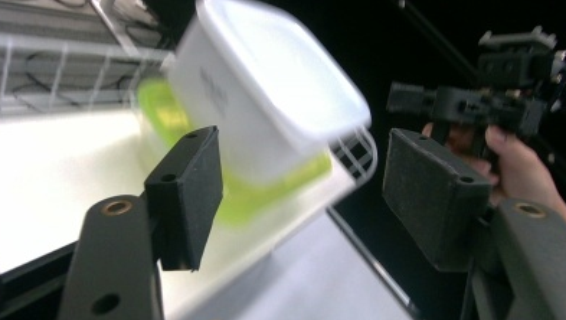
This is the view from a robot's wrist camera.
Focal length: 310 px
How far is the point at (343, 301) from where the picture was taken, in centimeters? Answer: 54.8 cm
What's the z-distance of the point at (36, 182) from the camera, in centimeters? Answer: 17.5 cm
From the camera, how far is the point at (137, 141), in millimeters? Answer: 231 mm
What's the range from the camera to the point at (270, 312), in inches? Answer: 17.5 in
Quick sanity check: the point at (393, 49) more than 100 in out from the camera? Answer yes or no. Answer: no
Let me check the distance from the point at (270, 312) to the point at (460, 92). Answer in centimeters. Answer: 37.3 cm
